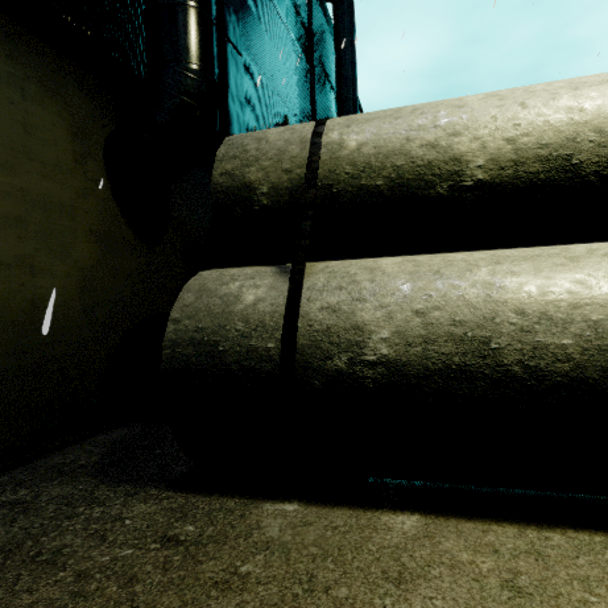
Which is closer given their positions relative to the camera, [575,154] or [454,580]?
[454,580]

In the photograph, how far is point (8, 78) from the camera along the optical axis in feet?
15.5

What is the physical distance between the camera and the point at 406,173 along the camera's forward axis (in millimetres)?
4027

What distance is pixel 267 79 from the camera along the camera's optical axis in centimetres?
1252

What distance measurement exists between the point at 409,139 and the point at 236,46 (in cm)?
785

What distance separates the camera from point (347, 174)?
420 cm

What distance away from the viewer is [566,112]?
3735mm

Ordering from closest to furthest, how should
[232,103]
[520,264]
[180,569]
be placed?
[180,569]
[520,264]
[232,103]

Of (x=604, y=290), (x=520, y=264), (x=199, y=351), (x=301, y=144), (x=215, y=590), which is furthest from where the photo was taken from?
(x=301, y=144)

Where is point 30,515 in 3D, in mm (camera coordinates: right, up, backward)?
(-2119, -1643, -3223)

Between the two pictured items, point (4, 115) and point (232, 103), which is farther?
point (232, 103)

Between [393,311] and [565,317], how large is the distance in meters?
1.14

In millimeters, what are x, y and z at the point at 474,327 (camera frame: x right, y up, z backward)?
(1206, -172, -2983)

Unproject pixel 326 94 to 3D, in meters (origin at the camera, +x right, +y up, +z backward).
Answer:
(1.09, 10.05, -20.65)

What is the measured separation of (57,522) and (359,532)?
2228 millimetres

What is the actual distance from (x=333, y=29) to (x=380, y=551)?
23916 mm

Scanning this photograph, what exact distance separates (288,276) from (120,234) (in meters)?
3.66

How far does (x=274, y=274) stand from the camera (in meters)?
3.89

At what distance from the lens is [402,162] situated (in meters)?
4.05

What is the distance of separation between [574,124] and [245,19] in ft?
33.7

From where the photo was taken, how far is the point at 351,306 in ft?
10.9

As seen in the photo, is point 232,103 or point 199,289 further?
point 232,103

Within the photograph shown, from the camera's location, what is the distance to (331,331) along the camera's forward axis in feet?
10.7
